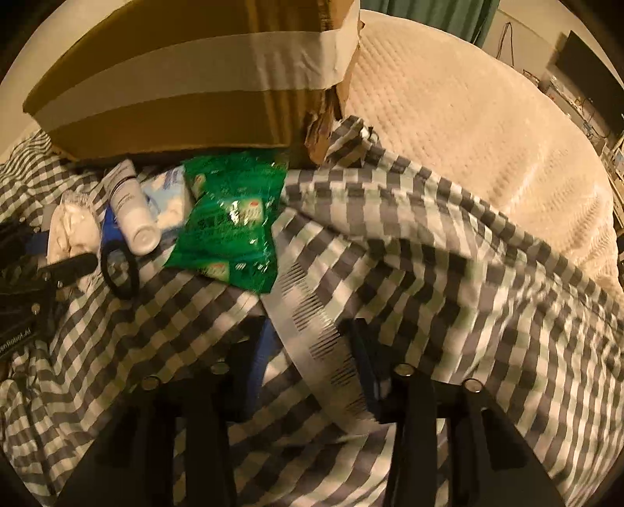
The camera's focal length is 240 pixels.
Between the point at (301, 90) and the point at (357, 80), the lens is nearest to the point at (301, 90).
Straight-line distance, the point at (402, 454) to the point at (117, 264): seven inches.
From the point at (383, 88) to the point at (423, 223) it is seven inches.
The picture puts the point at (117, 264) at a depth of five inches.
